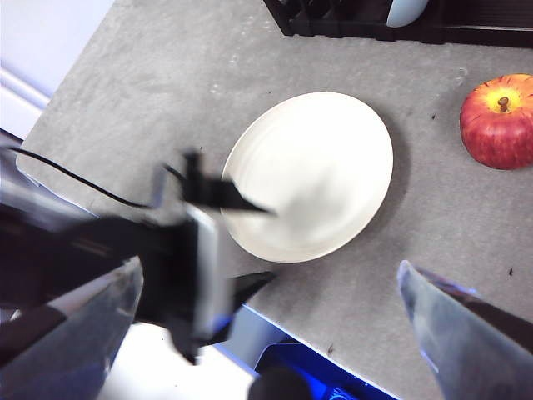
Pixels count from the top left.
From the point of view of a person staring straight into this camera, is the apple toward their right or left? Left.
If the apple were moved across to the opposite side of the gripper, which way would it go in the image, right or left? Left.
